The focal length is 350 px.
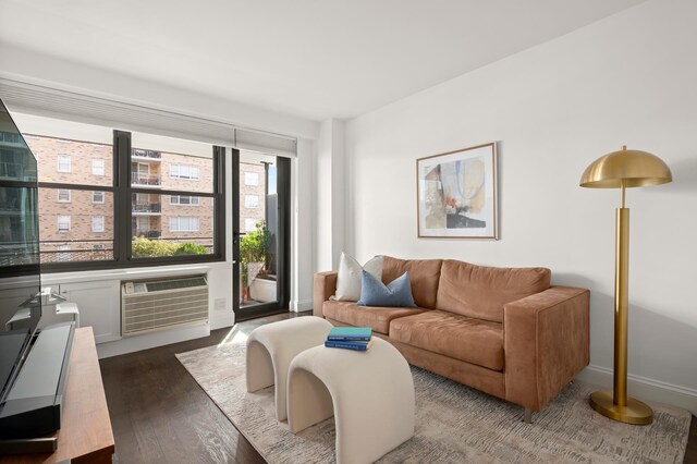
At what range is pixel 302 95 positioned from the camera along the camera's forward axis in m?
3.76

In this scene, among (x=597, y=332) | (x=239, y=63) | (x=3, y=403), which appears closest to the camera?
(x=3, y=403)

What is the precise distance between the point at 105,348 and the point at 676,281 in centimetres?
440

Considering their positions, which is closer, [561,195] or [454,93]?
[561,195]

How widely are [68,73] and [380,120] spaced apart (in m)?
2.98

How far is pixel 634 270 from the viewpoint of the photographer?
2350 millimetres

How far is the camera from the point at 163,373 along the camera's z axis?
9.13 ft

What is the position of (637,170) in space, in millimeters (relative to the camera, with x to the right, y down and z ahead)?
(1587, -338, 1926)

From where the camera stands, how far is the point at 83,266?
3.22 metres

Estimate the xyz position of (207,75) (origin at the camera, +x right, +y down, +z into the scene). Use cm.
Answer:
(-130, -145, 324)

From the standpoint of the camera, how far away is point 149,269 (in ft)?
11.4

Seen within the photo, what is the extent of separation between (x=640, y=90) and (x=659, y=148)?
1.33 feet

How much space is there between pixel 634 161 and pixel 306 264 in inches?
141

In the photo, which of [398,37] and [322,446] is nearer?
[322,446]

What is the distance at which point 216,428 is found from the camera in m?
2.00

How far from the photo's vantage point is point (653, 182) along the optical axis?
209cm

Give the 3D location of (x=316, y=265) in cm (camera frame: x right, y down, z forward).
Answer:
(-43, 45, 473)

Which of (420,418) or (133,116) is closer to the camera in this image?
(420,418)

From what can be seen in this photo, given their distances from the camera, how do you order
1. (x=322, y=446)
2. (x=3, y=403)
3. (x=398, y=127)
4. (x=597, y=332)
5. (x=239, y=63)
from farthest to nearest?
(x=398, y=127)
(x=239, y=63)
(x=597, y=332)
(x=322, y=446)
(x=3, y=403)

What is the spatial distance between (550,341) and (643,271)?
36.4 inches

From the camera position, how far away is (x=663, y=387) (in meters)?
2.22

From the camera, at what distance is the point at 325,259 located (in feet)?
14.9

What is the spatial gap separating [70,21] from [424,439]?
3.50 m
